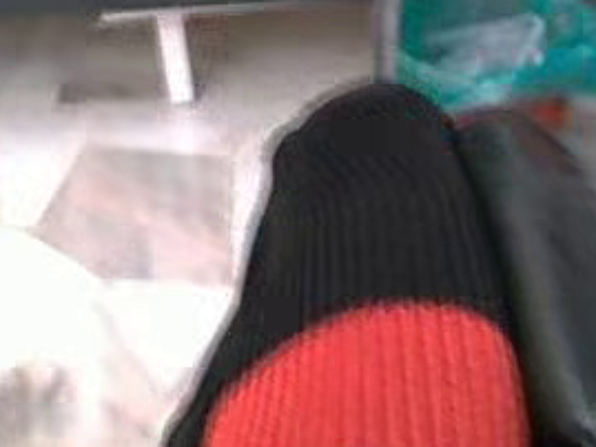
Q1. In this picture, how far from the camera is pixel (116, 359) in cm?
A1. It's roughly 104.8 cm from the lens.

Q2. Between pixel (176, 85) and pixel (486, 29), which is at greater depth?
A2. It's pixel (176, 85).

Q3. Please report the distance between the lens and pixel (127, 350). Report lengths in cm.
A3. Roughly 105.8 cm.

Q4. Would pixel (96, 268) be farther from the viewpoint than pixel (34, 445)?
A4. yes

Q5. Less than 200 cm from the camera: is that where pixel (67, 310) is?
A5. yes

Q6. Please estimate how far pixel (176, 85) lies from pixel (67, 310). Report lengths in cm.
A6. Roughly 42.5 cm.

